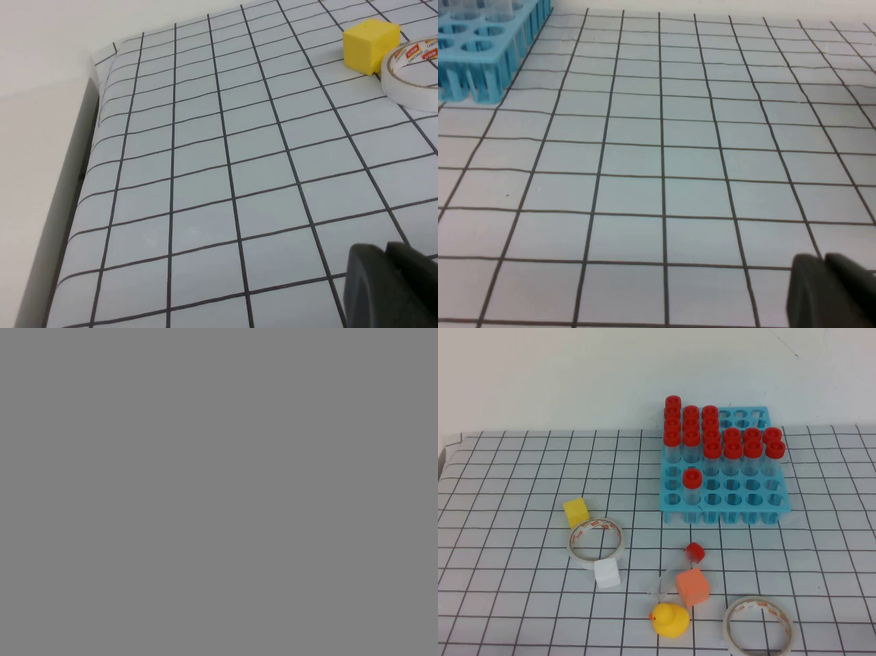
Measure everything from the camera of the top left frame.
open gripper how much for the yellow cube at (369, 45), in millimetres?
42
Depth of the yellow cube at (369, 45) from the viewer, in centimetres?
36.4
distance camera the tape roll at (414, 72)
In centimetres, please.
37.0
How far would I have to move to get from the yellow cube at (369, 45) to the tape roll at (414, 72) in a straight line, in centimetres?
4.7
